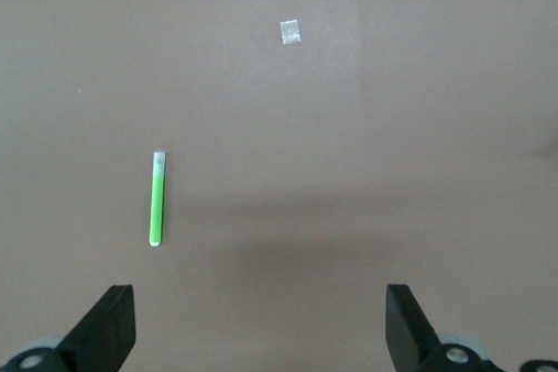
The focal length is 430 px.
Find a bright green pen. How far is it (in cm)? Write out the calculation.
Position in the image: (159, 155)
Edges: (155, 246), (160, 152)
Apparent span = √((160 − 155)² + (246 − 152)²) = 94 px
Physical span ≈ 13.3 cm
Distance = focal length × physical span ÷ apparent span = 430 × 13.3 ÷ 94 = 60.8 cm
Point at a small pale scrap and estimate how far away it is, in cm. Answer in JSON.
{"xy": [288, 28], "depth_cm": 57.1}
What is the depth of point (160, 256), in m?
0.60
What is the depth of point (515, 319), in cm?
58.5
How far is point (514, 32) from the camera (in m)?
0.56
